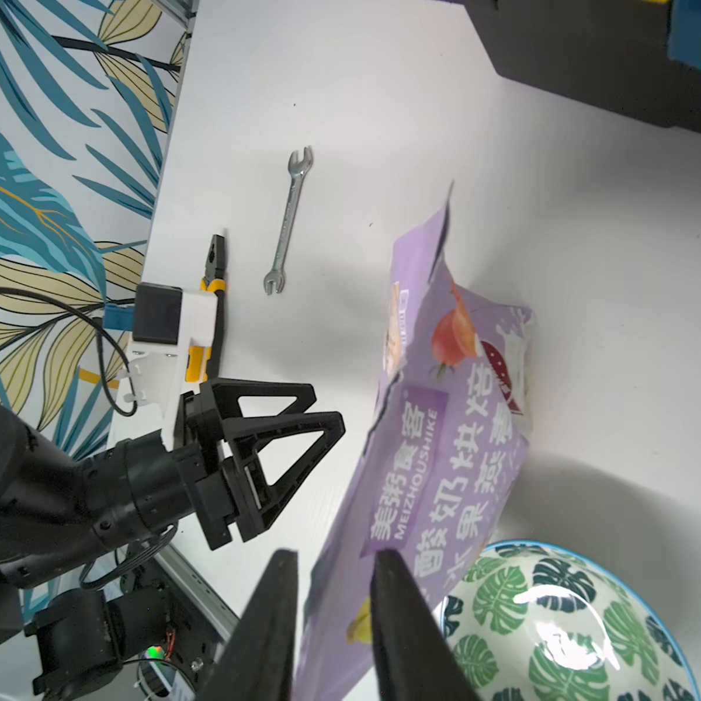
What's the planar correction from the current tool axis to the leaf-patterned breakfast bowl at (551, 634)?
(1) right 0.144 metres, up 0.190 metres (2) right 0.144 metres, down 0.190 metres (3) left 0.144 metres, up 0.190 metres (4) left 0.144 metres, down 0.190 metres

2

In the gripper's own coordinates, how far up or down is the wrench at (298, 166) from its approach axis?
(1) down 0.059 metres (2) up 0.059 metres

2

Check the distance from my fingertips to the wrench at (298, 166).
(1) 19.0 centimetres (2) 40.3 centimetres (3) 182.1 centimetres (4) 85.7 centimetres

2

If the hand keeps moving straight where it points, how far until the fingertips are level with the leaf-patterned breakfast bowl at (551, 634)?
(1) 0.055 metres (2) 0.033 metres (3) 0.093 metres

3

